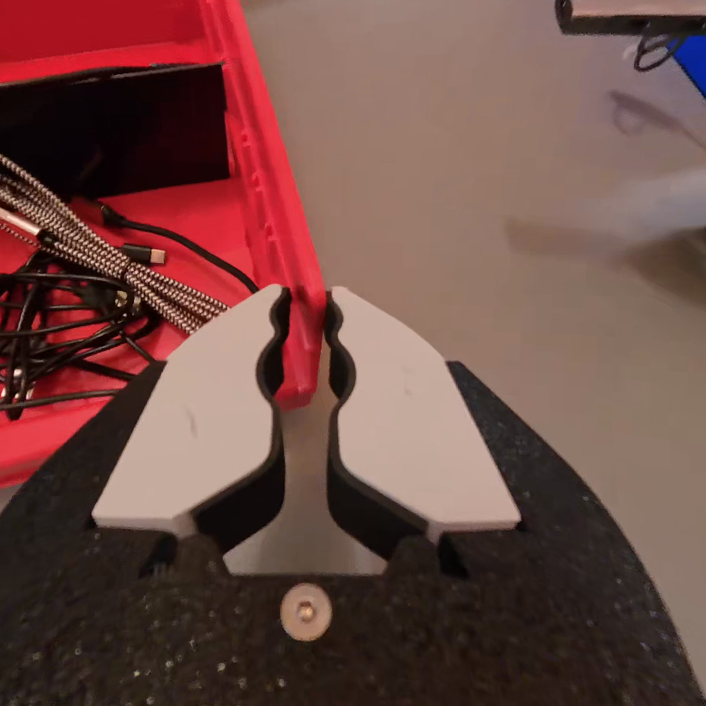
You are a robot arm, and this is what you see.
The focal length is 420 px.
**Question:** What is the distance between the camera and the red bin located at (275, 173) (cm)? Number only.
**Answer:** 13.7

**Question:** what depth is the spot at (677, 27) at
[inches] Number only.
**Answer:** 6.0

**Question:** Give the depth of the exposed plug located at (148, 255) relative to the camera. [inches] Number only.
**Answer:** 8.1

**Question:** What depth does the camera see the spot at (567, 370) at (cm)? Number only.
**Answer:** 23.5

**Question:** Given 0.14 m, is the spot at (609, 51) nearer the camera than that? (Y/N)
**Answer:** N.

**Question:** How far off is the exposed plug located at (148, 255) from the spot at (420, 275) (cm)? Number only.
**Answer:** 15.0

